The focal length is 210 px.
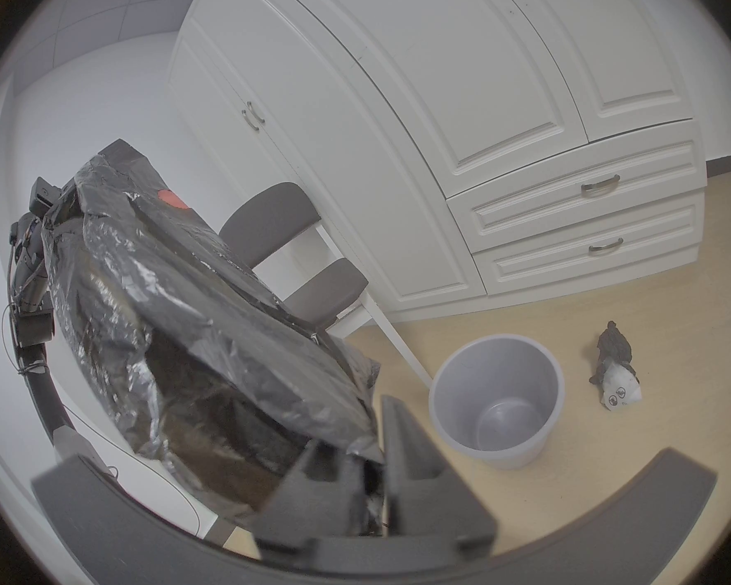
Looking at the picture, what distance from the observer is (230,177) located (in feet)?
2.732

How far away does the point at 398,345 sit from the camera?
538 mm

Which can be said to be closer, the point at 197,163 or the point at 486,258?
the point at 486,258

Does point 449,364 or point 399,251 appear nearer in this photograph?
point 449,364

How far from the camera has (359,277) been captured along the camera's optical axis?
0.489m

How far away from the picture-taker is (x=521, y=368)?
0.363 metres

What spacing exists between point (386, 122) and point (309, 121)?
0.250 m

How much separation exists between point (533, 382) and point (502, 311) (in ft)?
1.286

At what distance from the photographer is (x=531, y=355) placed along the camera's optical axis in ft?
1.045

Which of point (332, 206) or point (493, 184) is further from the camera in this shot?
point (332, 206)

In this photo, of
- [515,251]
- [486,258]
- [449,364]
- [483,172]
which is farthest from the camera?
[486,258]

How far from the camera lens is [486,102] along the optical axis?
1.102 ft

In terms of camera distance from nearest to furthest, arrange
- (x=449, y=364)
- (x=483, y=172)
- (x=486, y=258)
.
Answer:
(x=449, y=364) → (x=483, y=172) → (x=486, y=258)

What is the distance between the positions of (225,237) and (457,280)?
841 millimetres

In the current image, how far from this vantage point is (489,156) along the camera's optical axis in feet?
1.366

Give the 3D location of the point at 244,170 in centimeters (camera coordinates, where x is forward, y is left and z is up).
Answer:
(77.1, 52.2, 52.1)

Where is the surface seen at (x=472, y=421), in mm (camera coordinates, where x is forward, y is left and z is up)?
(444, -261, -316)

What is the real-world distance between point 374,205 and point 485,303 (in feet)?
1.726

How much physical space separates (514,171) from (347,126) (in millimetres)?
459

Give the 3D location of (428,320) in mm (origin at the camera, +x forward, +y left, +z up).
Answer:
(903, -274, -123)

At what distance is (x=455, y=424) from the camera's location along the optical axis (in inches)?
14.83

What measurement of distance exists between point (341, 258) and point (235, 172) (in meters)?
0.656

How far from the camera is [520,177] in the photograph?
0.403 meters
